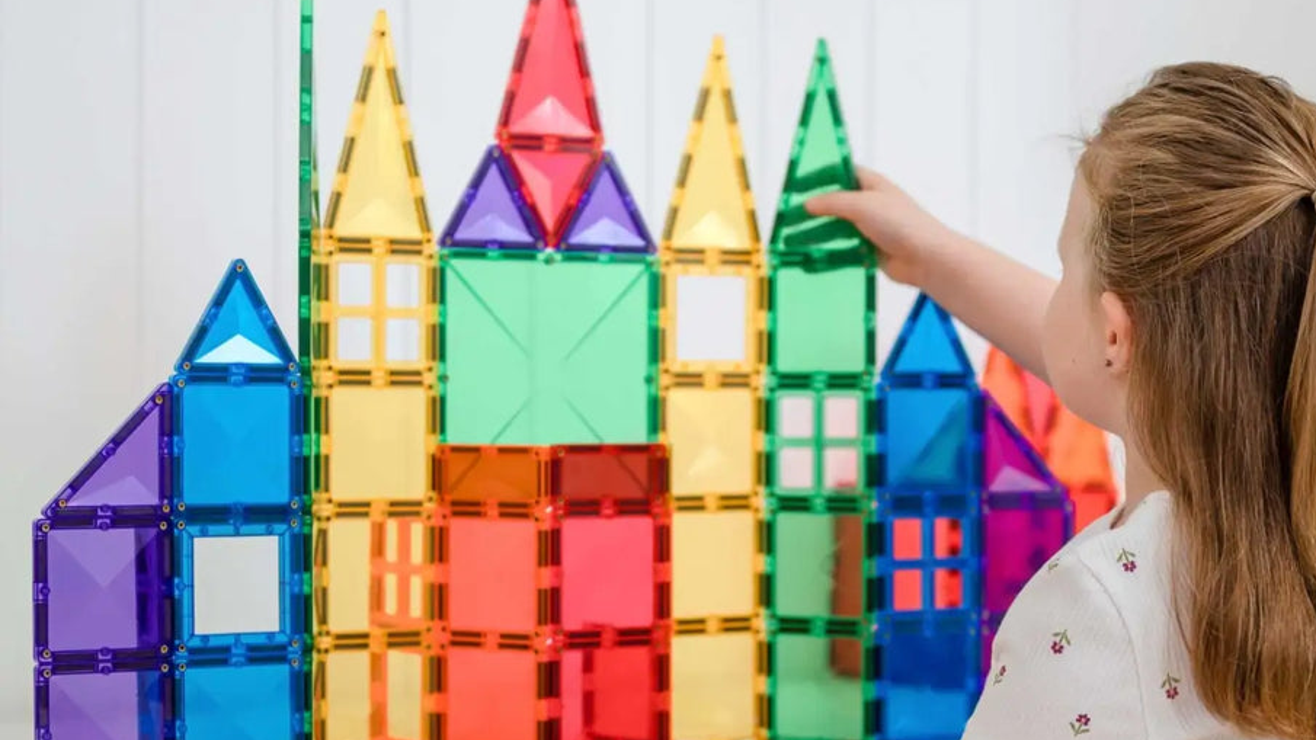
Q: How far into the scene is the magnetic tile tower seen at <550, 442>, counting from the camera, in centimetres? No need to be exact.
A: Approx. 151 centimetres.
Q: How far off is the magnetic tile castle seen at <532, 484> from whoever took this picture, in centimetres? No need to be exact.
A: Approx. 149 centimetres.
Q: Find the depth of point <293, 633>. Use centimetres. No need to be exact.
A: Approx. 146 centimetres.
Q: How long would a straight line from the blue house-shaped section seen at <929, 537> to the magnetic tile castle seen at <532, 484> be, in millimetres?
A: Approx. 270 millimetres.
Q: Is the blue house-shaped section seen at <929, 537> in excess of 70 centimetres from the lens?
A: Yep.
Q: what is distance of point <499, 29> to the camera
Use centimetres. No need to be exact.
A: Approx. 175 centimetres.
